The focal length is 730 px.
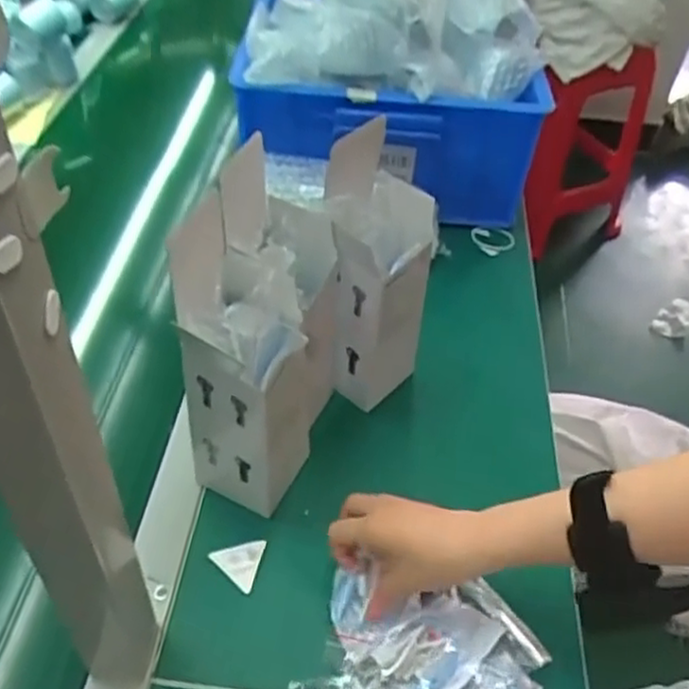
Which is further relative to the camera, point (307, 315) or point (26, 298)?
point (307, 315)

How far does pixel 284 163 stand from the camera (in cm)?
78.3

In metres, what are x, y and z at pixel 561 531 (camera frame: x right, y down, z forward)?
(0.130, 0.112, 0.437)

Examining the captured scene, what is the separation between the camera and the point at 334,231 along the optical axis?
1.816 feet

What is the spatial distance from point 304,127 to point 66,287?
726 mm

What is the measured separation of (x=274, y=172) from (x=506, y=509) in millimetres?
467

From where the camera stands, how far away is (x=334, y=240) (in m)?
0.555

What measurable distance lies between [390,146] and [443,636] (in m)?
0.509

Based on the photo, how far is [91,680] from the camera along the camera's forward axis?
48.7 cm

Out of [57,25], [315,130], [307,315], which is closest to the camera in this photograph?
[307,315]

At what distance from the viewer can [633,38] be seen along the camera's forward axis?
173.9 cm

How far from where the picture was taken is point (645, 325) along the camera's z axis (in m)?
2.010

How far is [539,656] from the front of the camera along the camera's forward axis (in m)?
0.492

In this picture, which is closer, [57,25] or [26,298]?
[26,298]

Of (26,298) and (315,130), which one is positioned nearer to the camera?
(26,298)

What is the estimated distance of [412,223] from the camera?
57.7 centimetres

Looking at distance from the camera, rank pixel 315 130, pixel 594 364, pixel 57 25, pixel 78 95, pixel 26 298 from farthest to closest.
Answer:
pixel 594 364, pixel 78 95, pixel 57 25, pixel 315 130, pixel 26 298

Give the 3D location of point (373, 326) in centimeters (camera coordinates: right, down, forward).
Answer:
(2.4, -1.5, 60.3)

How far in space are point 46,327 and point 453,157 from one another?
0.603m

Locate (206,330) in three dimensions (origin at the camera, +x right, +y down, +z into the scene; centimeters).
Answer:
(-8.6, -0.9, 45.3)

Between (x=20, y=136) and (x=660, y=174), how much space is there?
7.312 feet

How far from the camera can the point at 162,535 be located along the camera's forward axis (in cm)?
57.2

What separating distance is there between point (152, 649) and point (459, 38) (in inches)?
26.04
